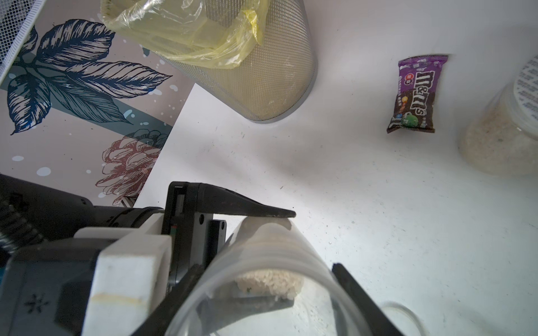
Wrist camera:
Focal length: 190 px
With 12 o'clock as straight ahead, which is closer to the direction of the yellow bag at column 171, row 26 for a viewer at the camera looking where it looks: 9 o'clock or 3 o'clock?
9 o'clock

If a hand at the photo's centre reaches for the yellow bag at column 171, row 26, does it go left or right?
Left

